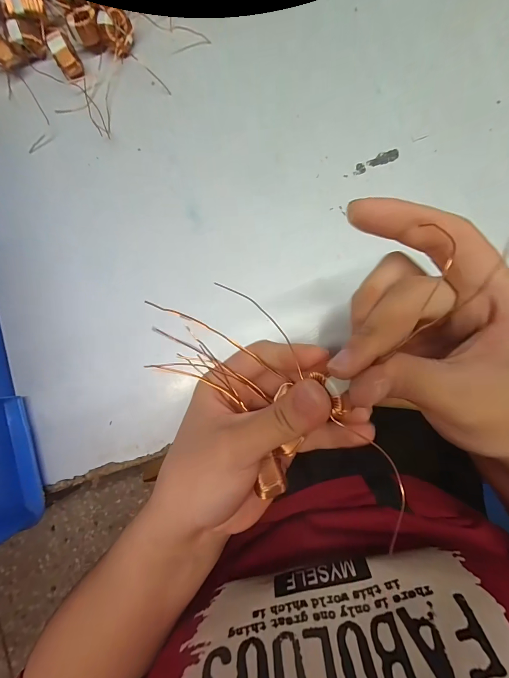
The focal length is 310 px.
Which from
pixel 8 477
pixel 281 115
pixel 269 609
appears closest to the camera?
pixel 269 609

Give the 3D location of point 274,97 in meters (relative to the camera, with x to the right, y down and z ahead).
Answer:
(0.015, -0.181, 0.231)

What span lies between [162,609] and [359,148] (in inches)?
12.67

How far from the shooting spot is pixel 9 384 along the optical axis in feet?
0.744

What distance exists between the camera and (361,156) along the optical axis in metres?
0.222

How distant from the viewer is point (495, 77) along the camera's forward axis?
21.7 centimetres

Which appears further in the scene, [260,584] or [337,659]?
[260,584]

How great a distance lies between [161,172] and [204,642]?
0.305 meters

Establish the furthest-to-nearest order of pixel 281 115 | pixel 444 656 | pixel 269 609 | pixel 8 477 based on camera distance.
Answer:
pixel 281 115, pixel 8 477, pixel 269 609, pixel 444 656

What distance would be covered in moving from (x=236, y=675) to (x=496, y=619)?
0.415 feet

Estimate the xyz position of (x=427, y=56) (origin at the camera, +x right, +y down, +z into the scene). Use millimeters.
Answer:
(124, -202, 220)

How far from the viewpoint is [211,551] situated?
0.169 m

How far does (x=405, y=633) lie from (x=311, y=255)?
0.719 ft

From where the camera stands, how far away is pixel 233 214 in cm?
22.7

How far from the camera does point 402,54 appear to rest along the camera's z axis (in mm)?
222

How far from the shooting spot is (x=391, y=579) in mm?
174

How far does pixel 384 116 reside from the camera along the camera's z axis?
222 mm

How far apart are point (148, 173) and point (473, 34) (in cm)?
25.3

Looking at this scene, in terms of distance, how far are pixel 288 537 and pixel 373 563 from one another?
66 millimetres

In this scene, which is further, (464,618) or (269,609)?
(269,609)

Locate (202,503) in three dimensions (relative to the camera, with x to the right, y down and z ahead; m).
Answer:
(-0.024, 0.076, 0.142)

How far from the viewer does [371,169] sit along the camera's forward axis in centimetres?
22.0

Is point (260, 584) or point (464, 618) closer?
point (464, 618)
